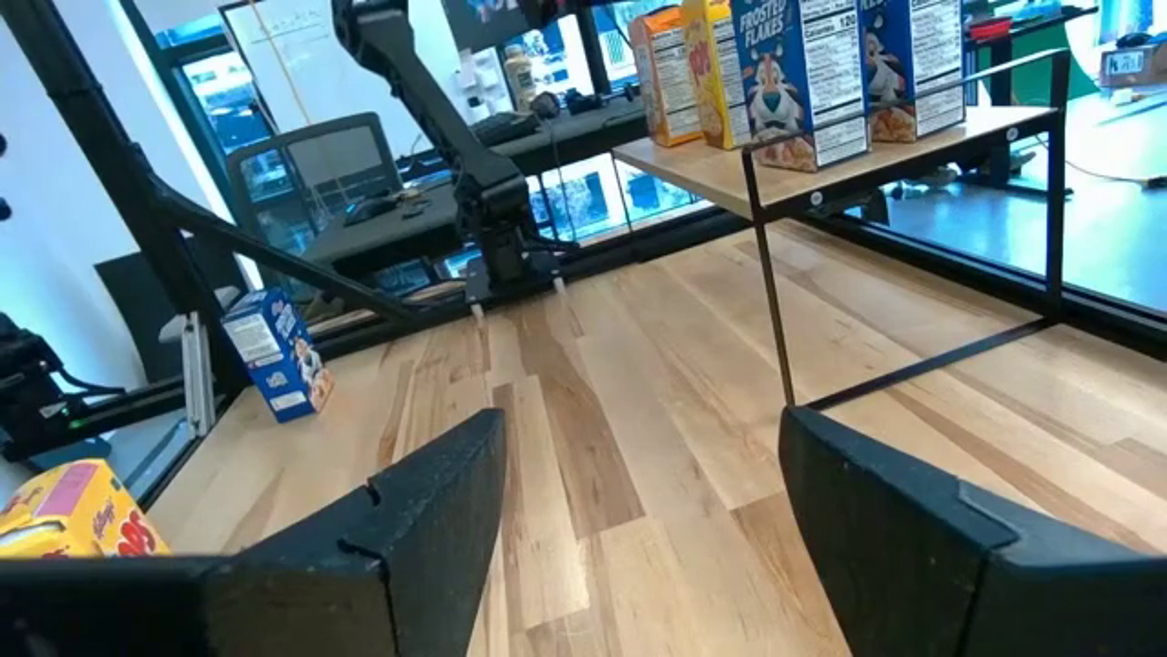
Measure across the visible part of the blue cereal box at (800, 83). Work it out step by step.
Physical size: about 7.4 cm
Edges: (746, 88), (860, 78)
Size in the image = sqrt((860 - 746)^2 + (88 - 78)^2) = 114 px
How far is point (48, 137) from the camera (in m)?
2.824
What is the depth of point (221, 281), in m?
0.749
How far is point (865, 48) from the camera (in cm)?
34.9
